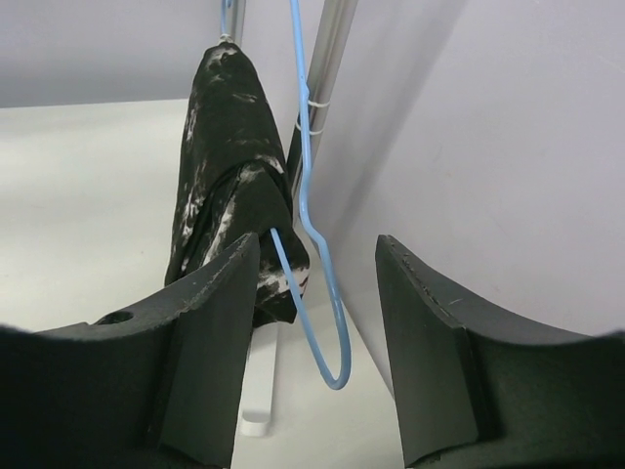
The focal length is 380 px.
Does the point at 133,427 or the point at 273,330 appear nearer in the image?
the point at 133,427

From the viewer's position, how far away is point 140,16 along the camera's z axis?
569mm

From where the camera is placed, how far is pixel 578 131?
22.7cm

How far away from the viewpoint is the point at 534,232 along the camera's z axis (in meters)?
0.262

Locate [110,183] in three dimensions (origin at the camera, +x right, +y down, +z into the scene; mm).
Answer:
(-334, -98, 601)

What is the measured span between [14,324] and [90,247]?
132mm

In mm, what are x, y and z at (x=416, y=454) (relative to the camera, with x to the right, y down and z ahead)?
(25, 54, 98)

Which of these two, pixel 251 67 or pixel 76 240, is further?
pixel 76 240

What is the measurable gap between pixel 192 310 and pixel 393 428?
44.8 centimetres

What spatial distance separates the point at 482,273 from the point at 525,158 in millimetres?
95

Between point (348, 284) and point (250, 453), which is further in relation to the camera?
point (348, 284)

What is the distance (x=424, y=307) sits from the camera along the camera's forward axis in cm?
8.6

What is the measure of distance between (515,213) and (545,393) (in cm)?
25.9

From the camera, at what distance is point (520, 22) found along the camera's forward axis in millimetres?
245

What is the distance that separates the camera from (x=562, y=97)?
232mm

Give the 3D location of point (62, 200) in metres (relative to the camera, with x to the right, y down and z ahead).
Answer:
(-0.382, -0.066, 0.557)

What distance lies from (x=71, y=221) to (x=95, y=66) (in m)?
0.256

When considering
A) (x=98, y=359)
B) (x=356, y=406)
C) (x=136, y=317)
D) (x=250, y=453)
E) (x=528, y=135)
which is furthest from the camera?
(x=356, y=406)

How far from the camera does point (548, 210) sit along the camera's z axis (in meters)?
0.251

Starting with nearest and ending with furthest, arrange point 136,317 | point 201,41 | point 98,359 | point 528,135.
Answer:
point 98,359 → point 136,317 → point 528,135 → point 201,41

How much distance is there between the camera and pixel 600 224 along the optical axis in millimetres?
226

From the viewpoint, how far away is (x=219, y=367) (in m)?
0.104

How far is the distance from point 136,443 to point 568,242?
26.4cm
